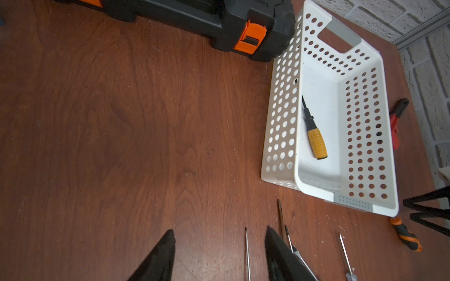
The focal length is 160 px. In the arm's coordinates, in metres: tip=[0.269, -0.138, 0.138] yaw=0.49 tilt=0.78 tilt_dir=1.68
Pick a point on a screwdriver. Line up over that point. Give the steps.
Screwdriver: at (314, 136)
Spot straight below the gripper: (186, 208)
Offset right in the image: about 0.234 m
Offset up in the image: about 0.113 m
Image right, in the arm's axes = (cos(yaw), sin(yaw)) = (cos(0.49), sin(0.49)) = (0.882, 0.471)
Image up, in the arm's axes = (-sin(yaw), cos(yaw)) = (-0.471, 0.882)
Move = offset right * image right + offset up * image up = 0.234 * (0.882, 0.471) + 0.113 * (-0.471, 0.882) = (0.153, 0.210) m
Target = tip + move = (0.269, -0.138) + (0.153, 0.210) = (0.422, 0.072) m
Distance to move = sqrt(0.153^2 + 0.210^2) = 0.260 m
Lined up to begin with (within 0.02 m)? 0.260 >= 0.02, so no
